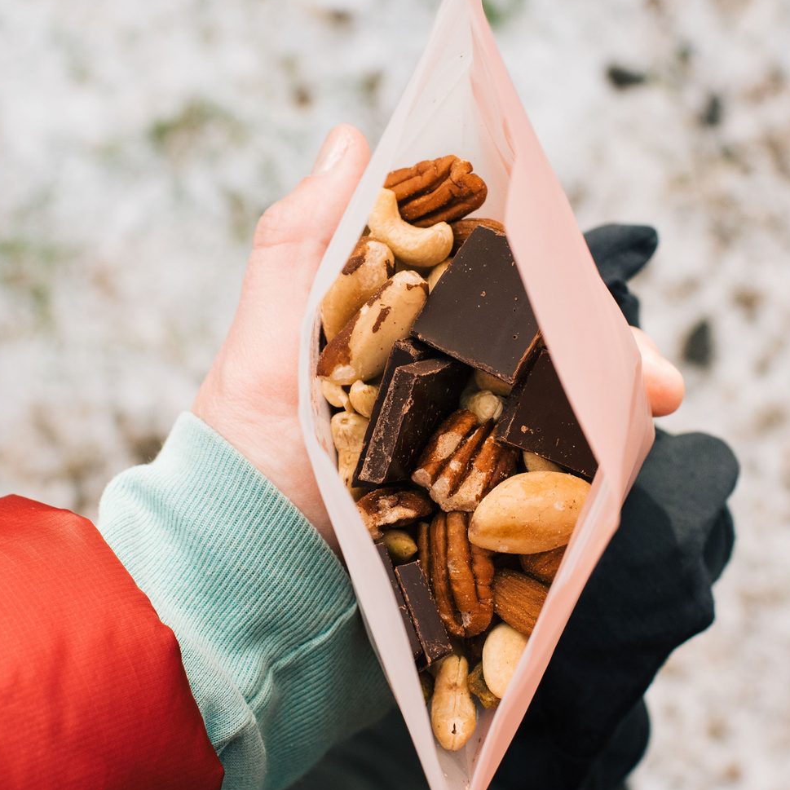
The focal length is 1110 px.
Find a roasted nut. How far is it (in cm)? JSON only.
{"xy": [458, 575], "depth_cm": 21.5}
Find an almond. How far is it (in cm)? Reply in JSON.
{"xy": [529, 513], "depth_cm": 20.6}
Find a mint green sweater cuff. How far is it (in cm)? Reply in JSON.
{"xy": [244, 611], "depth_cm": 23.4}
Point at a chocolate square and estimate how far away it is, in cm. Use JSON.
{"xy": [481, 309], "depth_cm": 21.3}
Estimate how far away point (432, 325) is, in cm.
21.5
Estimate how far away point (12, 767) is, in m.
0.201
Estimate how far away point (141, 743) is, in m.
0.210
